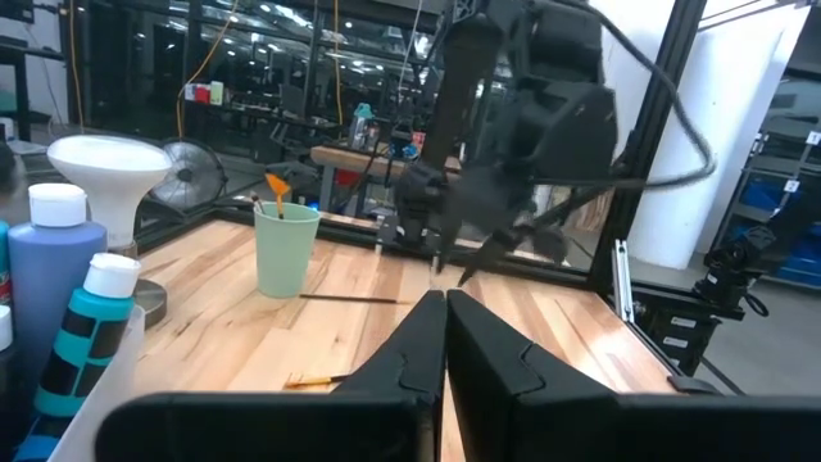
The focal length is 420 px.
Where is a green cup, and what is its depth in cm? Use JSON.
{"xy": [286, 236], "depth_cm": 49.4}
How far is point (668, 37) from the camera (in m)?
0.677
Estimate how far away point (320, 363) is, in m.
0.412
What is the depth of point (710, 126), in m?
3.508
